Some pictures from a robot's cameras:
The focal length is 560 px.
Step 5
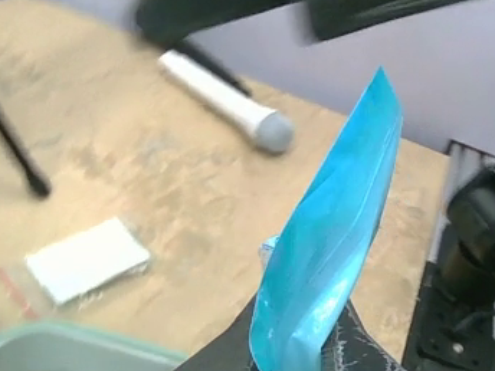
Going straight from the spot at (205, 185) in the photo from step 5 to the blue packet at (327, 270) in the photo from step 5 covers 55.5 centimeters.
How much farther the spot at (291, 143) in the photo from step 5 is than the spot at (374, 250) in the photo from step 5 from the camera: 9.9 centimeters.
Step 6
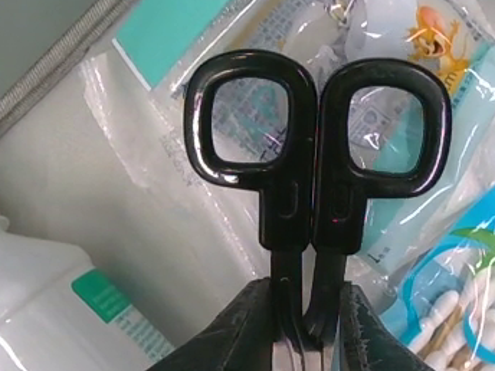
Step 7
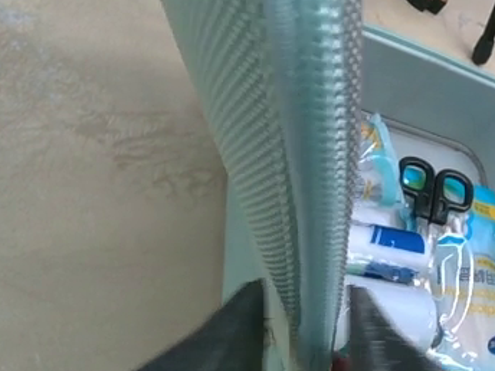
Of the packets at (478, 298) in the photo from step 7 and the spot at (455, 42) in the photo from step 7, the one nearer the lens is the packets at (478, 298) in the photo from step 7.
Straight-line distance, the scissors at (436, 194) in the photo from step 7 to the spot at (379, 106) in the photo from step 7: 7.9 centimeters.
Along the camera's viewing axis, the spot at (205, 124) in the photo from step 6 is 13.1 centimeters out.
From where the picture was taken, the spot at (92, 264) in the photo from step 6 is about 16.1 centimeters away.
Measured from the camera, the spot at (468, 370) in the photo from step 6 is 15.1 centimeters away.
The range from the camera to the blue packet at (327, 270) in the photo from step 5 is 9.4 centimeters.
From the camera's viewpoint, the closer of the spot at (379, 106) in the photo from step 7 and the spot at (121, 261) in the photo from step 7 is the spot at (121, 261) in the photo from step 7.
